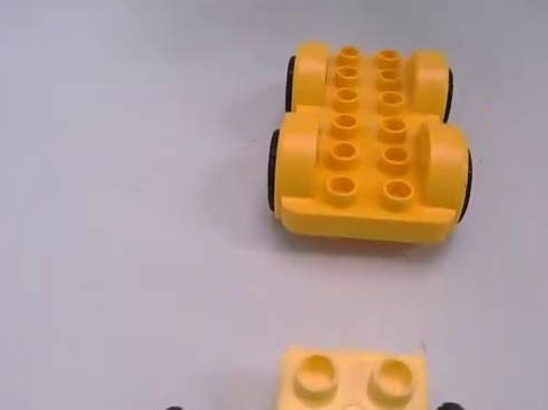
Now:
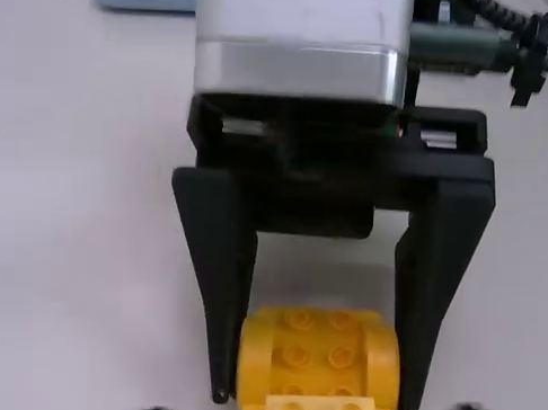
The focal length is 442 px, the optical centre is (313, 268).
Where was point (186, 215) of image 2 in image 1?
moved
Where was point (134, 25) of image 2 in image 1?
out of view
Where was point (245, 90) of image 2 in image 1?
moved
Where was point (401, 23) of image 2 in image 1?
out of view
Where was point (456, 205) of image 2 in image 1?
out of view
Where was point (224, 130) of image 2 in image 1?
out of view
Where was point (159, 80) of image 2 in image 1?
out of view
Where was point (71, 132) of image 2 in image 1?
out of view
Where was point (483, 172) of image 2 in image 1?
moved
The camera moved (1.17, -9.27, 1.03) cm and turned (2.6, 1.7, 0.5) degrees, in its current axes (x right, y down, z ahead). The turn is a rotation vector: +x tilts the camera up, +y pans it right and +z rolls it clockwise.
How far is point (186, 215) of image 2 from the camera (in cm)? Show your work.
In image 1: it moved, so can't triangulate
Depth ≈ 13.7 cm
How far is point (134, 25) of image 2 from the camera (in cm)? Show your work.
In image 1: out of view, so can't triangulate
Depth ≈ 37.7 cm
